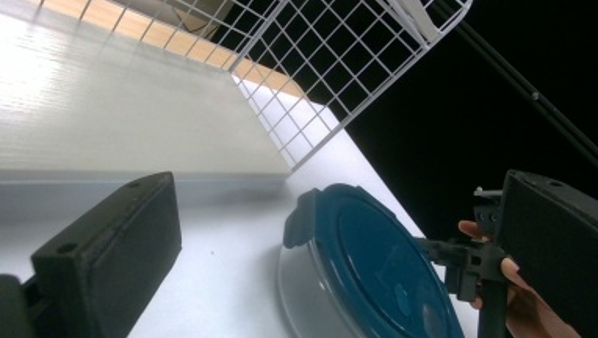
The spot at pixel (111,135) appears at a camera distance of 215 mm.
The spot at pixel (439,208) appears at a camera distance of 1252 mm.
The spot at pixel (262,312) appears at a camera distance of 230 mm.
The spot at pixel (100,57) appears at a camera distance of 254 mm.
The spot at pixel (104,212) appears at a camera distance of 64 mm.
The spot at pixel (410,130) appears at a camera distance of 1270 mm.
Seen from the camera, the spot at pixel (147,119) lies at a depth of 248 mm.
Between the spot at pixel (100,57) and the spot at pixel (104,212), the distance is 238 mm.
